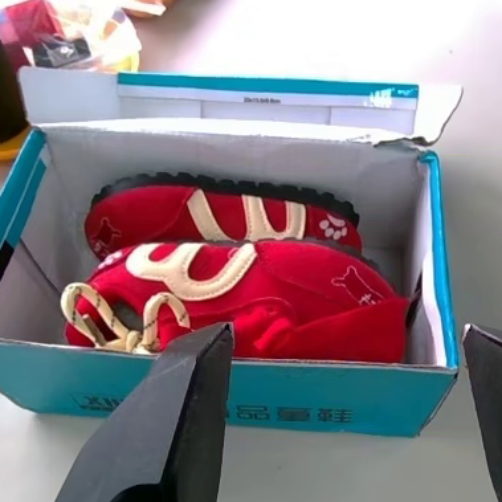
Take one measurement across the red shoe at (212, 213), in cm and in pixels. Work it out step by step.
True size ≈ 14.1 cm
Opposite edges: (86, 217), (352, 209)
Apparent size = sqrt((352 - 86)^2 + (217 - 209)^2) = 266 px
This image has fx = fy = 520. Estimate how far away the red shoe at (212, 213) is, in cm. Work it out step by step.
Depth = focal length * true size / apparent size = 520 * 14.1 / 266 = 27.6 cm
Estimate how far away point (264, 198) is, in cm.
27.4
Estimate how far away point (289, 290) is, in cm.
24.0
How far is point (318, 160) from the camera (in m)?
0.268
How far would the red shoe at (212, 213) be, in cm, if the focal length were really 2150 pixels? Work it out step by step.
Depth = focal length * true size / apparent size = 2150 * 14.1 / 266 = 114.0 cm
